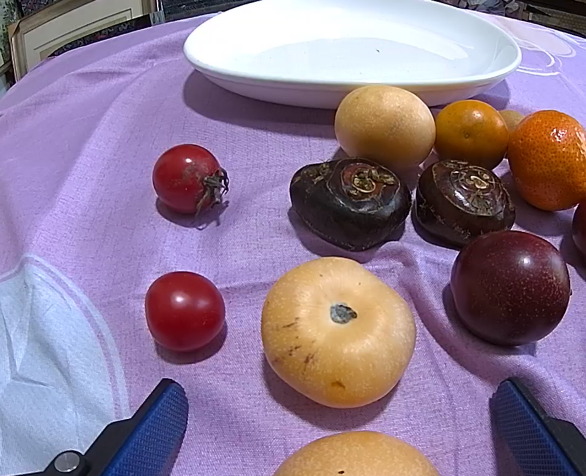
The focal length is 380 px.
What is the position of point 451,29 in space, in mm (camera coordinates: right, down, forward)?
(140, -200, 291)

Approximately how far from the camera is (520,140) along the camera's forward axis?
0.14 metres

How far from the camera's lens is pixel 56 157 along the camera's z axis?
22.9cm

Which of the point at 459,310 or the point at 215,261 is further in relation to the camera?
the point at 215,261

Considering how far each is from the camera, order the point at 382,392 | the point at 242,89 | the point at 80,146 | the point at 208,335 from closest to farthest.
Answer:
1. the point at 382,392
2. the point at 208,335
3. the point at 242,89
4. the point at 80,146

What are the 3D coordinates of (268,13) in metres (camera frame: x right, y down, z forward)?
(-0.030, -0.221, 0.324)

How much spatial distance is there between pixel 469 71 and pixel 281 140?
160 mm

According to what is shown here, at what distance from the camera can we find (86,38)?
561mm

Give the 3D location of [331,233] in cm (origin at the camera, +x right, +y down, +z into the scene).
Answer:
(1.4, -0.2, 13.8)

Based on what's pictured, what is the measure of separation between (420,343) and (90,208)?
175 mm

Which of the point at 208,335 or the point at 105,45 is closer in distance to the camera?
the point at 208,335

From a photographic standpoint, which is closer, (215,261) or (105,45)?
(215,261)

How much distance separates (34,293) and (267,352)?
4.76 inches

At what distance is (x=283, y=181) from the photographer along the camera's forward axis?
18.0 cm

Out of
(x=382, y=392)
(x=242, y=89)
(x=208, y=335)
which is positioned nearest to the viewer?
(x=382, y=392)

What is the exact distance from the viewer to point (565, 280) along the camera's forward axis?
0.09 metres

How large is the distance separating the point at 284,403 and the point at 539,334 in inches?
3.20

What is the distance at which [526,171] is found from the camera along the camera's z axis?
139 millimetres

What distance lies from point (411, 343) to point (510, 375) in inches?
1.49

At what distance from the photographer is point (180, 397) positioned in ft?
0.35

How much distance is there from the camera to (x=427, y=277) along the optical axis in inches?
5.02

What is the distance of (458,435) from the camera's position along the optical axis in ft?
0.31

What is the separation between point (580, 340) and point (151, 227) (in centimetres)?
18.8
